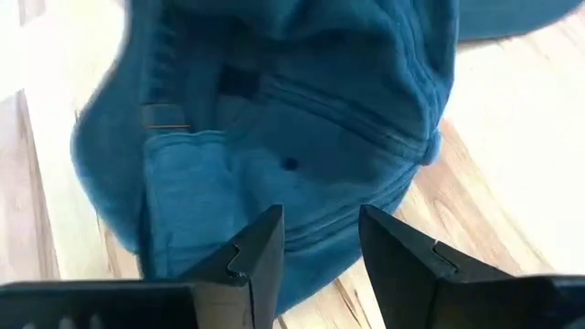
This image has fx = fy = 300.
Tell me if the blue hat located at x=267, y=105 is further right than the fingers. No.
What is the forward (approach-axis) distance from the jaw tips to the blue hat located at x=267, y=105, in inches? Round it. About 3 inches.
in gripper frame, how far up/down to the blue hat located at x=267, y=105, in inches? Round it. Up 1 inch.
